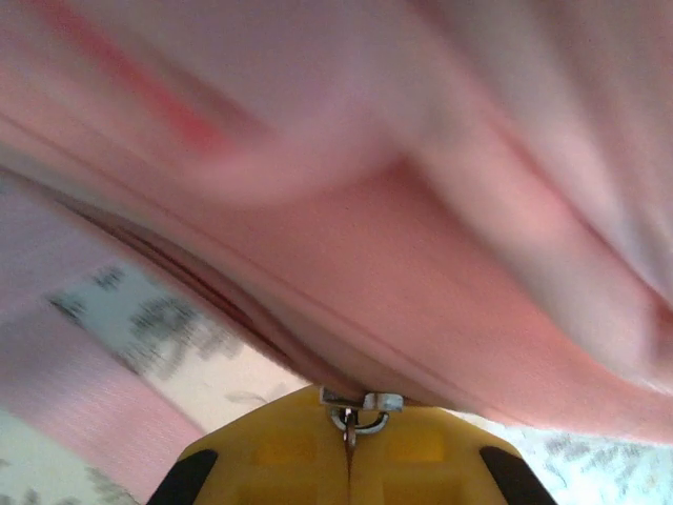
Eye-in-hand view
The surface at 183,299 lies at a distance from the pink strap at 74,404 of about 4 centimetres.
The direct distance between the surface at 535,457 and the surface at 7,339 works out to 20 centimetres.
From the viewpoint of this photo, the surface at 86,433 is 11 centimetres away.
